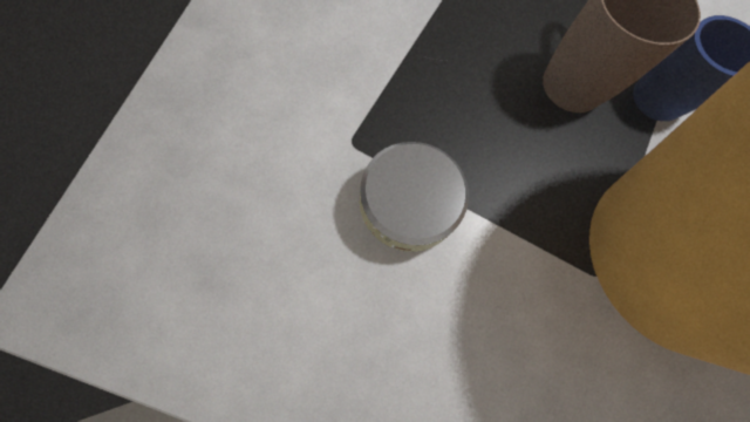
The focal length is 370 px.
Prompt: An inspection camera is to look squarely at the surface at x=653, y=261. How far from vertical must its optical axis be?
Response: 80 deg.

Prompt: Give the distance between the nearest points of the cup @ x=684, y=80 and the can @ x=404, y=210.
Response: 20.4 centimetres.

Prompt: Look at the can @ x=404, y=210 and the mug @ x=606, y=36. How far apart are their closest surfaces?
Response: 13.0 centimetres.

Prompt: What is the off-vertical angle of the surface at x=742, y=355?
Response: 10 deg.

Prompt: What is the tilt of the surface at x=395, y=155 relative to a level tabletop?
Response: 1 deg.

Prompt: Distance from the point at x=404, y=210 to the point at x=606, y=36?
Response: 19.5 centimetres.

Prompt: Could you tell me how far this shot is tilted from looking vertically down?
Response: 17 deg.

